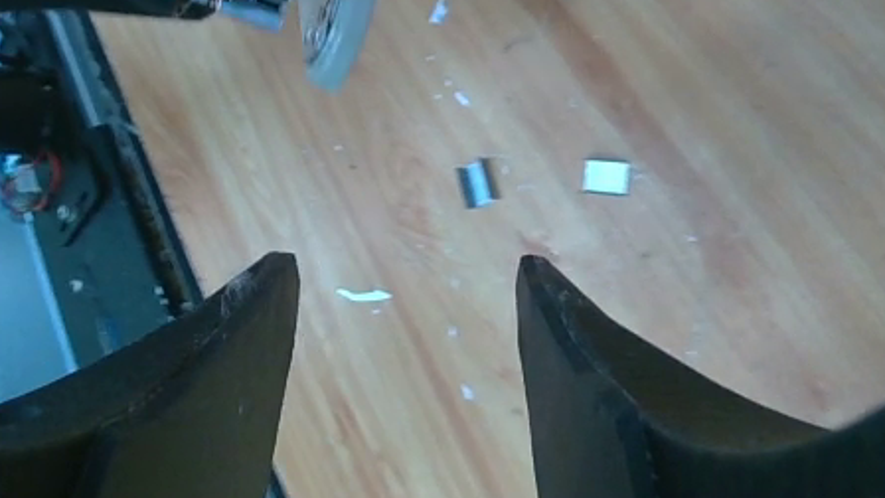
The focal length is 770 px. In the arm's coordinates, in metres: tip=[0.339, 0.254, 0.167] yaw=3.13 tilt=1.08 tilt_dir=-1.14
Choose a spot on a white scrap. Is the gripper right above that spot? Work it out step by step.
White scrap: pixel (376, 295)
Spot straight below the gripper: (692, 247)
Error right in the image ≈ -0.152 m
Error up in the image ≈ -0.027 m
Image right, in the arm's axes = (cos(yaw), sin(yaw)) = (cos(3.13), sin(3.13)) = (-1.000, 0.012)
Image up, in the arm's axes = (-sin(yaw), cos(yaw)) = (-0.012, -1.000)
Move = error right × image right + error up × image up = -0.152 × (-1.000, 0.012) + (-0.027) × (-0.012, -1.000) = (0.152, 0.025) m
Goal = tip + move = (0.339, 0.254) + (0.152, 0.025) = (0.491, 0.279) m
Distance to move = √(0.152² + 0.025²) = 0.154 m
Lined up (within 0.02 m)? 0.154 ≥ 0.02, so no
